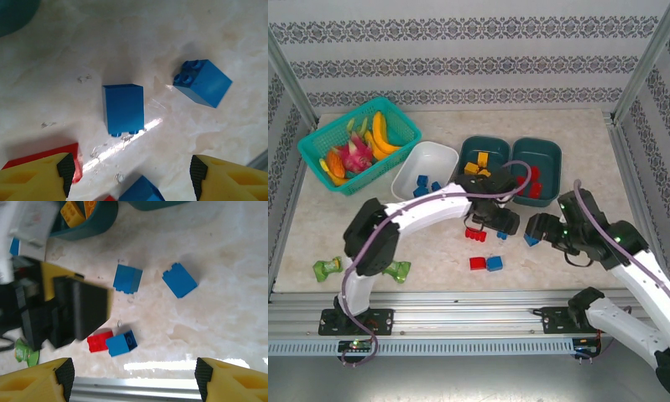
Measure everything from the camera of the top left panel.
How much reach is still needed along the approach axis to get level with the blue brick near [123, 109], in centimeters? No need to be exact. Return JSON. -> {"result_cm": 5}
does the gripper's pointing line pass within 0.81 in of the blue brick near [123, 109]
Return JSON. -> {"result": true}
